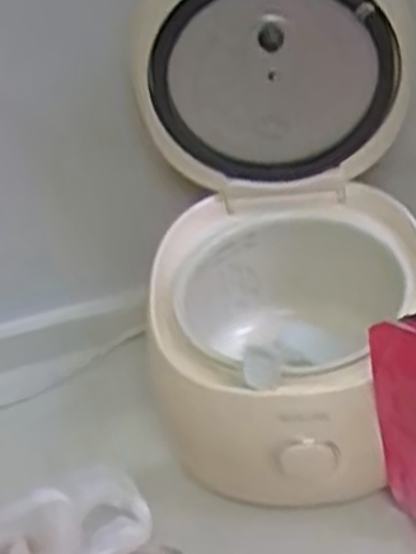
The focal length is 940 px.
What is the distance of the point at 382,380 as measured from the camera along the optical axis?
22.68 inches

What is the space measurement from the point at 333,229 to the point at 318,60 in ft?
0.486

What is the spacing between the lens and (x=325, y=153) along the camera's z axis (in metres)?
0.747

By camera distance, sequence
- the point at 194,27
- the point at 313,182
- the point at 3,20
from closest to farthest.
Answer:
the point at 194,27 → the point at 313,182 → the point at 3,20

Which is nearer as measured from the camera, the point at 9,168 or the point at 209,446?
the point at 209,446

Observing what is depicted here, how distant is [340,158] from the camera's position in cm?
74.9

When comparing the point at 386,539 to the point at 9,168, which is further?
the point at 9,168

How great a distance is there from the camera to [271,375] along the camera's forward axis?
2.031 feet

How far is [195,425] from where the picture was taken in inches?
26.69

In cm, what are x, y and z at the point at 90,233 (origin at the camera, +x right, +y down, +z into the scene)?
(-10.2, -3.8, 84.3)

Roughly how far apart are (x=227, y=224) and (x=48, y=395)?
0.249m

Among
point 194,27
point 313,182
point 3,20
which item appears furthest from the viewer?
point 3,20

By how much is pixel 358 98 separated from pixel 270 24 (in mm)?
91

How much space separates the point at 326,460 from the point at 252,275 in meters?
0.198

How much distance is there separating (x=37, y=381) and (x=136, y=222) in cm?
17.9

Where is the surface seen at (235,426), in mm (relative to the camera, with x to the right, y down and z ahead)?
(19, 103, 642)

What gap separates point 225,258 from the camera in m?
0.756

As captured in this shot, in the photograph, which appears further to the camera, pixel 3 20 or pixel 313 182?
pixel 3 20

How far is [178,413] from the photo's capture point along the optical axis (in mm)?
693

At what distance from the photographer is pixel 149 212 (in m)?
0.828

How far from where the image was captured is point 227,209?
2.545ft

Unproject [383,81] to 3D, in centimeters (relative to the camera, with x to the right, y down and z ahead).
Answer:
(13.0, -14.4, 70.0)

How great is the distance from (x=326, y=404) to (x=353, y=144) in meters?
0.233
